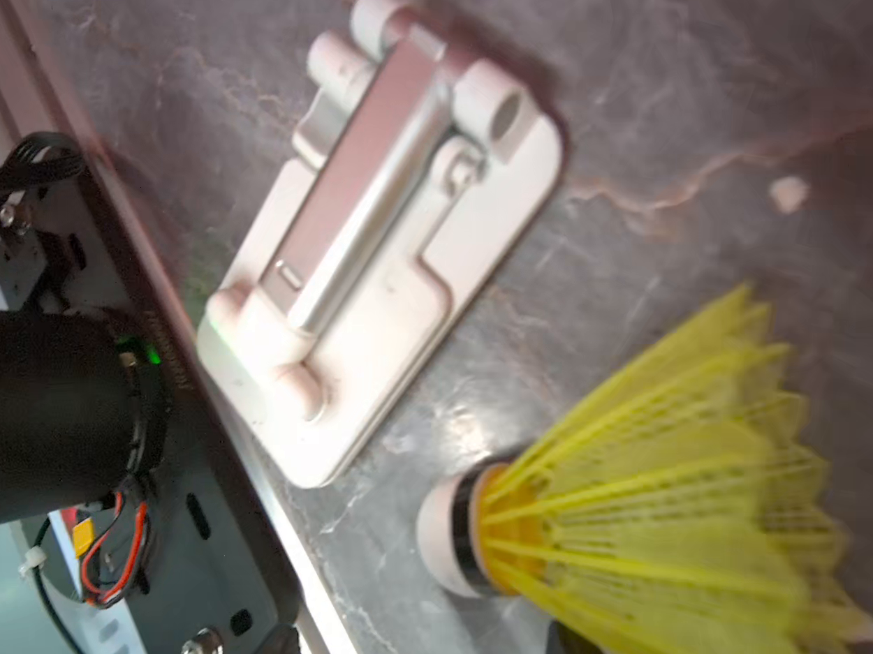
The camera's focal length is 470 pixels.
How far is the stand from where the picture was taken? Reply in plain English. The stand sits about 4.6 inches away.
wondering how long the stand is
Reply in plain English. Probably 4.3 inches.
